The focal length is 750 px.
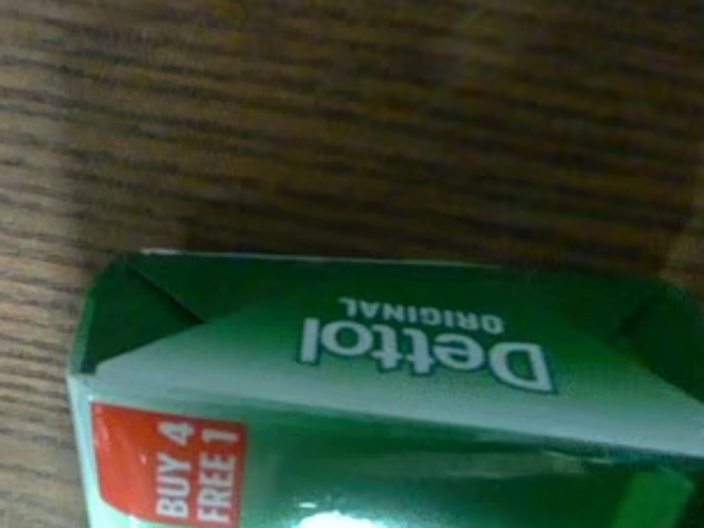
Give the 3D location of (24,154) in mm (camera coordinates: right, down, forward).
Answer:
(-34, -11, 73)

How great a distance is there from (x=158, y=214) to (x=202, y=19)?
21 mm

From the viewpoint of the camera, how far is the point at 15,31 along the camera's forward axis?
6.7 cm

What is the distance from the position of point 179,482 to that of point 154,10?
4.2cm

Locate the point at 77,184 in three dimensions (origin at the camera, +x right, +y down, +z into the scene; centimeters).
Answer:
(-2.9, -0.8, 7.5)

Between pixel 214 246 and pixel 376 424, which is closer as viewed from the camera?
pixel 376 424

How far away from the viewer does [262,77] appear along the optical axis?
71 millimetres

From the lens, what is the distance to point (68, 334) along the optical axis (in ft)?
0.28

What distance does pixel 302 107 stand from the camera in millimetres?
73

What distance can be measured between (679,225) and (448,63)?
0.03m

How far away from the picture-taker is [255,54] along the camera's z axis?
0.229 feet

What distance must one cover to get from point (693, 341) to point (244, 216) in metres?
0.04

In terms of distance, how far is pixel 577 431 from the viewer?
2.40 inches

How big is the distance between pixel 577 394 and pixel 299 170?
0.109ft

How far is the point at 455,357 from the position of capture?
2.61 inches

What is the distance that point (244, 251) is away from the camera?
0.264 feet

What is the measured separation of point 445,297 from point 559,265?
1.5cm

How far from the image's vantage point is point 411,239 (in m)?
0.08

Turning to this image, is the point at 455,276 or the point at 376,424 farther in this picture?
the point at 455,276

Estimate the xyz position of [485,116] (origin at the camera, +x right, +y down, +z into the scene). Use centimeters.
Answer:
(1.2, -1.4, 7.4)
